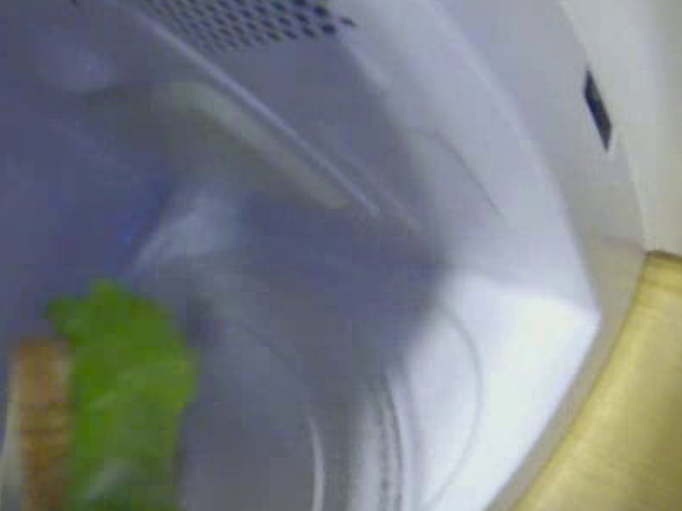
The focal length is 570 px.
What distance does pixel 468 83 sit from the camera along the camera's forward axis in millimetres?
107

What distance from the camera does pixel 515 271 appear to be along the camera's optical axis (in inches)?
6.51

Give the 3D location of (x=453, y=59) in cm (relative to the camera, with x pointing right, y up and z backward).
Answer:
(2.6, 4.1, -10.2)

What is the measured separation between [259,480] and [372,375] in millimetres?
51

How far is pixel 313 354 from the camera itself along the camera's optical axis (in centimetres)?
18.3

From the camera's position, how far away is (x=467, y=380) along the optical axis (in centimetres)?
15.9

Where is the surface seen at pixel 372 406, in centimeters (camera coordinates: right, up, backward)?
(1.2, -4.9, -16.4)

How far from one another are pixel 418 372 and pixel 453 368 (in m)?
0.011

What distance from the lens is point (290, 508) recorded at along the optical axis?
155mm

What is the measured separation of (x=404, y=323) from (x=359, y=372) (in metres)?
0.022

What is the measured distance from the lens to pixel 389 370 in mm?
169

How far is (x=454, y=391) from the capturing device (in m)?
0.158

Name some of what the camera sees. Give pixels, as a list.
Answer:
- round glass plate (411, 435)
- sandwich (90, 485)

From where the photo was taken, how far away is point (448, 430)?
0.500 feet
